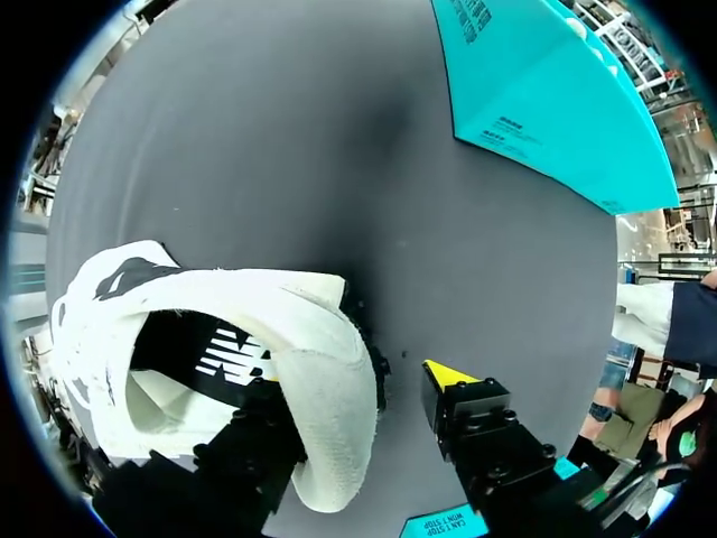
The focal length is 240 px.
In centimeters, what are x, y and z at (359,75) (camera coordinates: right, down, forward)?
(-1.5, -17.2, 14.8)

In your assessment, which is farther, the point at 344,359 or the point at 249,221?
the point at 249,221

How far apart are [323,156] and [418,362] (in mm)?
162

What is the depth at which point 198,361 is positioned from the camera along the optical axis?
98 millimetres

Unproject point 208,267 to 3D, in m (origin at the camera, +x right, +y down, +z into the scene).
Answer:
(-0.117, -0.006, 0.135)

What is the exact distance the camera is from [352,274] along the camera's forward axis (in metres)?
0.152

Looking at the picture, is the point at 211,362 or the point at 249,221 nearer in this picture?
the point at 211,362

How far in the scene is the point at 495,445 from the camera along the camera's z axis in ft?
0.172

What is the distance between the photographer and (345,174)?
150mm

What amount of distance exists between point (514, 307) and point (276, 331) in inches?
7.32

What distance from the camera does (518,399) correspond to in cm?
18.3

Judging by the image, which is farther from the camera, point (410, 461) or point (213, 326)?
point (410, 461)

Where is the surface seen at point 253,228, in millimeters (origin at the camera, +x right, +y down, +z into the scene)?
(-82, -32, 140)

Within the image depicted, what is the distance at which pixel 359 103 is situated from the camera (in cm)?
14.9

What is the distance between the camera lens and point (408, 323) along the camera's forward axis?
160mm

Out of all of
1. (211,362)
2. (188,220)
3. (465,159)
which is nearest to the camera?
(211,362)

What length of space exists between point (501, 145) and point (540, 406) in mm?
277

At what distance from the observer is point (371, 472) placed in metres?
0.160

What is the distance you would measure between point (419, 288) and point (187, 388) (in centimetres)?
16.7

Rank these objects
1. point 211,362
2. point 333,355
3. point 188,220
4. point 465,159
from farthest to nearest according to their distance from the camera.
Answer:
point 465,159 > point 188,220 > point 211,362 > point 333,355

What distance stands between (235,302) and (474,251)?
0.521ft

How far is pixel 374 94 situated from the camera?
15.1 cm

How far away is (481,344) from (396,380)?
7.4cm
